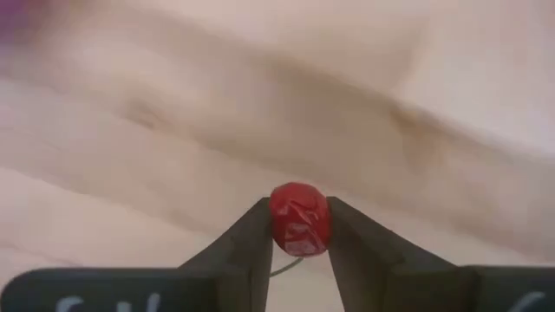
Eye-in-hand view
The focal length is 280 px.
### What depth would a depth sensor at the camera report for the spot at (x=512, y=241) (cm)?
Roughly 13.4 centimeters.

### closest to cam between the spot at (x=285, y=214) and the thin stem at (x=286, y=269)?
The spot at (x=285, y=214).

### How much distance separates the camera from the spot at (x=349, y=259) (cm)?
Roughly 7.9 centimeters.

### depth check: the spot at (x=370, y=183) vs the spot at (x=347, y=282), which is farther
The spot at (x=370, y=183).

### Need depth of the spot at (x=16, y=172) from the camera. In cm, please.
Roughly 15.2 centimeters.

